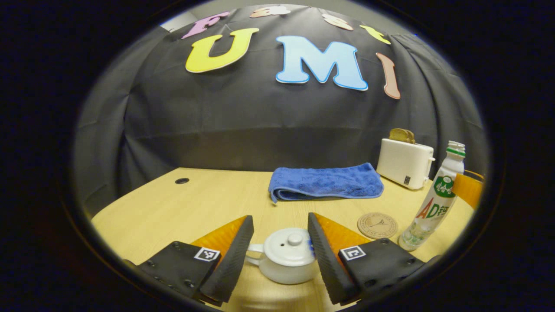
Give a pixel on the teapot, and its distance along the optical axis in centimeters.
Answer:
(288, 257), 9.5 centimeters

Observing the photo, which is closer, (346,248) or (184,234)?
(346,248)

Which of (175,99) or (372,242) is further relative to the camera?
(175,99)

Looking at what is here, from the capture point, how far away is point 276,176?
0.479 m

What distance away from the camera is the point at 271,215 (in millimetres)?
302

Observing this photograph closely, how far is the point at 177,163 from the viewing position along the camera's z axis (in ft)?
1.895

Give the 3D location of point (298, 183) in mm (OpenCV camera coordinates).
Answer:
(48, 77, 382)

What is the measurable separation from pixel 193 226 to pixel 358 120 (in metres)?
0.679

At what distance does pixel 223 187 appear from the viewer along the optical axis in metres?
0.450

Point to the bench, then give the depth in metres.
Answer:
(173, 208), 0.271 metres

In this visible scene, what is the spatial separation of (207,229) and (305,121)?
51.2cm

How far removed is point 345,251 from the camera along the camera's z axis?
6.2 centimetres

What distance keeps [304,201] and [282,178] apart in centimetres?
12.0

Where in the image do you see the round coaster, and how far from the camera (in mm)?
(377, 225), 199 mm

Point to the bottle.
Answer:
(433, 199)

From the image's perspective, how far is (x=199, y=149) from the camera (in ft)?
1.834

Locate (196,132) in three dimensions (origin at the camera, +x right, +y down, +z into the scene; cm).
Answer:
(-37.1, -13.5, 53.1)

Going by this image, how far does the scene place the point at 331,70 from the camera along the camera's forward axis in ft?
1.465

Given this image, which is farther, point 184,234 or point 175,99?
point 175,99

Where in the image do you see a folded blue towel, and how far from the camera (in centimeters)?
[325, 181], 40.2 centimeters

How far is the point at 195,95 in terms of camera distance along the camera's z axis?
0.477m

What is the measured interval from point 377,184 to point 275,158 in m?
0.406
